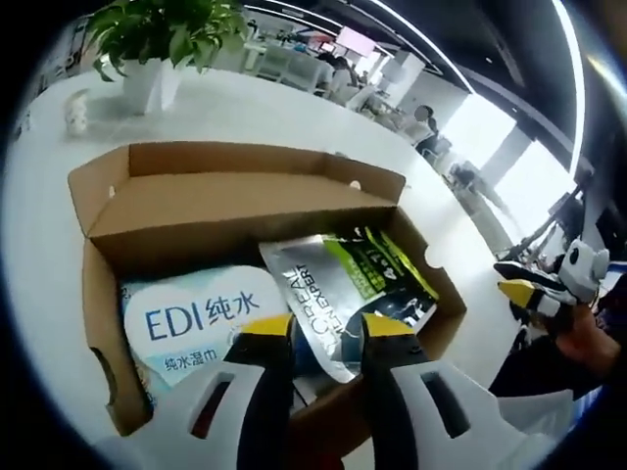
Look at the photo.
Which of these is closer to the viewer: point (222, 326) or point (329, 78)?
point (222, 326)
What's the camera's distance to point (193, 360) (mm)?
79 millimeters
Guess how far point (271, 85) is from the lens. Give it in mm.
688 millimeters
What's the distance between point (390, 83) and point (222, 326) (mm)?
4279 millimeters
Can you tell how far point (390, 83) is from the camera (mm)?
3082 millimeters
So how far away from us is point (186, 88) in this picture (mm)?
397 millimeters
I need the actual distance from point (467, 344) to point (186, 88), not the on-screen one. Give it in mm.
901 millimeters
